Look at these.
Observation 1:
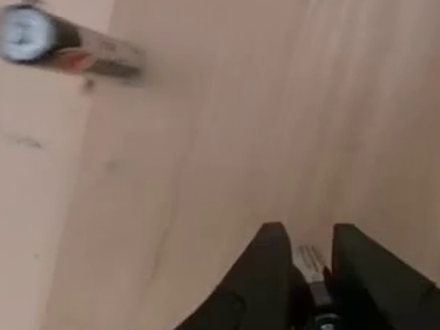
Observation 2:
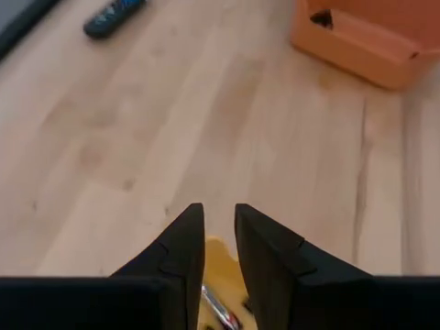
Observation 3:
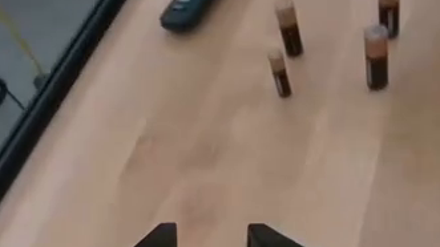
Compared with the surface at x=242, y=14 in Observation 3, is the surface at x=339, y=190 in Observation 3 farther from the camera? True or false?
false
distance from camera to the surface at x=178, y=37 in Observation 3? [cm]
~42.8 centimeters
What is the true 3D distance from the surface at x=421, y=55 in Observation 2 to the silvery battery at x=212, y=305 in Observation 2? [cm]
~37.3 centimeters
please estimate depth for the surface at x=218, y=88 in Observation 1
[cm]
~12.1 centimeters
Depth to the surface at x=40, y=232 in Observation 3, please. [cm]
~33.1 centimeters
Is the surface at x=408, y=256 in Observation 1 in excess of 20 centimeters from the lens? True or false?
false
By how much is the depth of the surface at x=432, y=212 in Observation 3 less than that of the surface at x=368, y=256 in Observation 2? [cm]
4.7 centimeters
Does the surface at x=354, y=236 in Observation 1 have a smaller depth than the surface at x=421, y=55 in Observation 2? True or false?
true
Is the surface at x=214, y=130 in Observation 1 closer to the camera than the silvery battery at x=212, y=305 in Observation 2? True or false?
true
